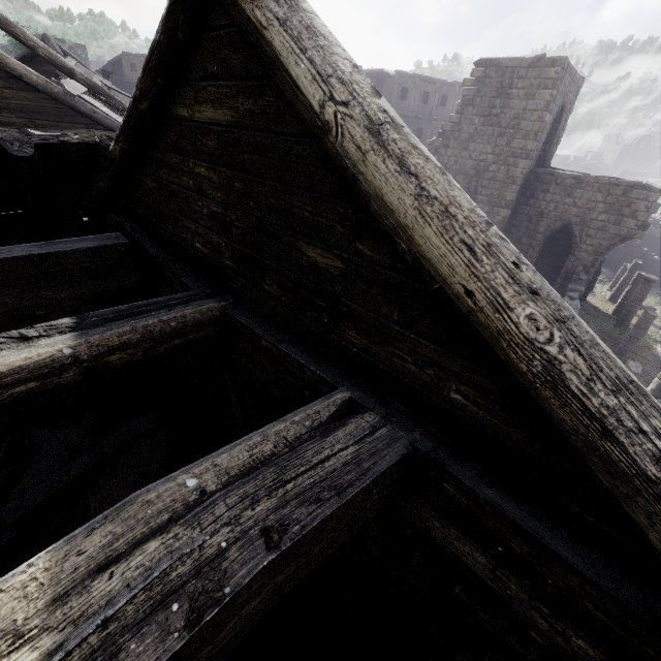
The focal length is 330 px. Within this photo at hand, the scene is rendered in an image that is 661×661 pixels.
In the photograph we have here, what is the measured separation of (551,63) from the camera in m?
15.3

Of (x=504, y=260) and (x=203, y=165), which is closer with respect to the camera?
(x=504, y=260)

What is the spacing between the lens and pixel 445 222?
1.48 m

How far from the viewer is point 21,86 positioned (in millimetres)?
8195

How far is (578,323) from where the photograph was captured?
4.43 feet

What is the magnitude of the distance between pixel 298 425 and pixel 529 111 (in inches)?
827

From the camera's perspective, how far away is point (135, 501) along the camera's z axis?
144 cm

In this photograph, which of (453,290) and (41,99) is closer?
(453,290)

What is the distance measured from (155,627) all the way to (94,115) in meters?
12.0

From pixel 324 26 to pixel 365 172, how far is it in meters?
1.03

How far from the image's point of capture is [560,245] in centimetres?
2097

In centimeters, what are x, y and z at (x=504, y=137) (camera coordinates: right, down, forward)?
(917, -1015, 1742)

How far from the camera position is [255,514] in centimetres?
143

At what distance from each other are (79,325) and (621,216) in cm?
2208

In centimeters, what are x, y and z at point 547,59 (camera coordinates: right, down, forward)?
(1009, -1259, 1534)

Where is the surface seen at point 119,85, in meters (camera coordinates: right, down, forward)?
(-30.40, -35.30, 47.56)

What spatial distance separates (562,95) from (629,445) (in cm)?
2274

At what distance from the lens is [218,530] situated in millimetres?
1366

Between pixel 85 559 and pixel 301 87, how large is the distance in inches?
93.8

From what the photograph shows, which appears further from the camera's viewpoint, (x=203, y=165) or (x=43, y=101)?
(x=43, y=101)

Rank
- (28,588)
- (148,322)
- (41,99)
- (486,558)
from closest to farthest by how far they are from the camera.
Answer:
1. (28,588)
2. (486,558)
3. (148,322)
4. (41,99)

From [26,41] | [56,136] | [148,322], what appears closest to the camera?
[148,322]

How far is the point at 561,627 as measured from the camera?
1609mm
